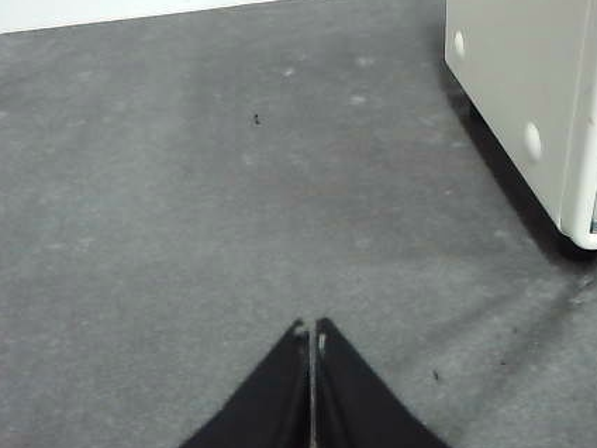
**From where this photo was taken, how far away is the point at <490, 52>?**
334 mm

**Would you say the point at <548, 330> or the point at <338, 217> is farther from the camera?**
The point at <338, 217>

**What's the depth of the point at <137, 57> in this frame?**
595 mm

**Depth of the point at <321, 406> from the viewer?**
95 mm

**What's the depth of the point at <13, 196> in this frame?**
411 mm

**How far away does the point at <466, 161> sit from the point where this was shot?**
385 mm

